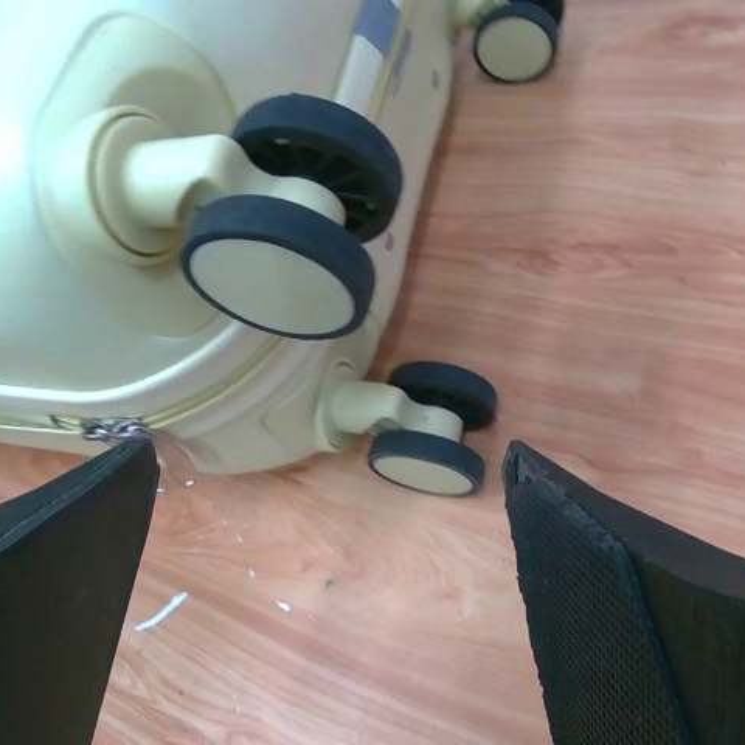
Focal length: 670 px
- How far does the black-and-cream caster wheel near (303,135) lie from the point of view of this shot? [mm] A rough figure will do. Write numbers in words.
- one hundred seventy-six millimetres
